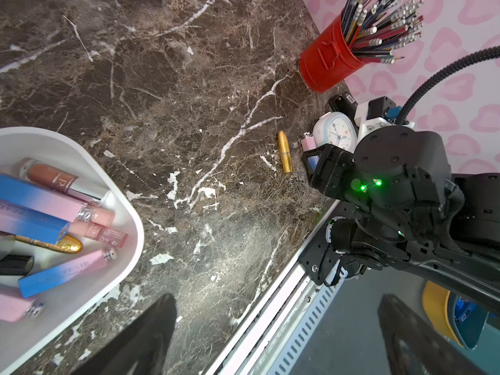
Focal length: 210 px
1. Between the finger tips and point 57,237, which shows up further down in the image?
the finger tips
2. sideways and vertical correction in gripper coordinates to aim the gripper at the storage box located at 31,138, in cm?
23.3 centimeters to the left / 3.3 centimeters up
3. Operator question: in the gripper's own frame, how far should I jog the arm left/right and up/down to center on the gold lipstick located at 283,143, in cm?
1.2 centimeters to the right / 2.9 centimeters down
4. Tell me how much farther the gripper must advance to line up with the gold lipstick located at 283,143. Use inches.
about 12.6 inches
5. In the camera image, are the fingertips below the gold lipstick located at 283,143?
yes
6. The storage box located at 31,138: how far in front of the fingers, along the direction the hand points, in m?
about 0.136 meters
